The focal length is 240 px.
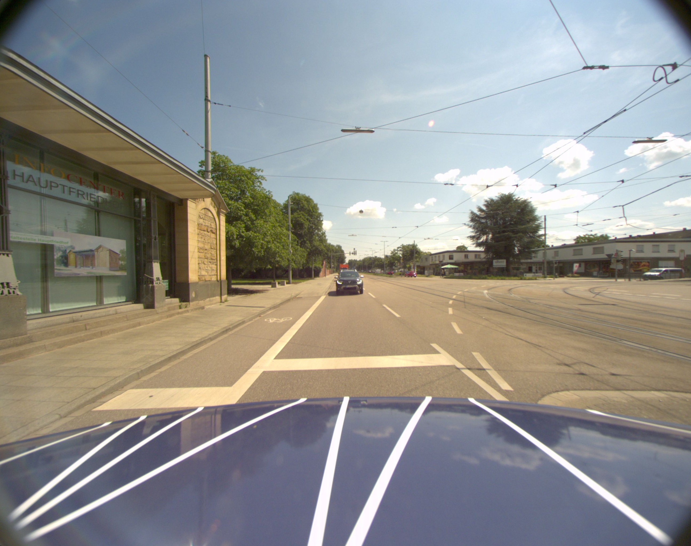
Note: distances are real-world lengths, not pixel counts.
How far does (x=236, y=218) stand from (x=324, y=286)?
12023mm

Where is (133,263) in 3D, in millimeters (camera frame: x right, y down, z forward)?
(-6595, -381, 7493)

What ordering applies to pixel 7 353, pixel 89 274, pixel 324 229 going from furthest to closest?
1. pixel 324 229
2. pixel 89 274
3. pixel 7 353

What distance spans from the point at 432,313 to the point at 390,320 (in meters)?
2.11

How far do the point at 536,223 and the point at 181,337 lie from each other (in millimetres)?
63763

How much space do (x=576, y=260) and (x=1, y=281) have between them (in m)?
76.4

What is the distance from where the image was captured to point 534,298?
13627 millimetres

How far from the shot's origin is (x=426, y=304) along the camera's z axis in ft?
37.5

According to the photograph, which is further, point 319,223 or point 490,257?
point 490,257

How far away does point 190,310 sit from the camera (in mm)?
9054

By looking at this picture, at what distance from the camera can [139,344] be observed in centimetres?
545

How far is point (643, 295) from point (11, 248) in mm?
27208

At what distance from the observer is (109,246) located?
6550 mm

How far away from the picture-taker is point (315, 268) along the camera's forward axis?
4670cm

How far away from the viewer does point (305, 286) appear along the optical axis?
80.2ft

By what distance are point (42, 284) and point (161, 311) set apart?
2.72 m

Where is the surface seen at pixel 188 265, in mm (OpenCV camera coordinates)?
(-5870, -387, 9008)

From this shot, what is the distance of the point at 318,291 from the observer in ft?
63.8

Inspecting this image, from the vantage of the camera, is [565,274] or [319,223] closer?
[319,223]

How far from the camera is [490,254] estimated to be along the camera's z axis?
59279mm

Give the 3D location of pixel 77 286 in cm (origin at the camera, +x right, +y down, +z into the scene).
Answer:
(-658, 27, 593)

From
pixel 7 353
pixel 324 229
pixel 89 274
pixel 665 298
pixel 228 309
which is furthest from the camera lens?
pixel 324 229

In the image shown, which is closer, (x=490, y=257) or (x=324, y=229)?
(x=324, y=229)
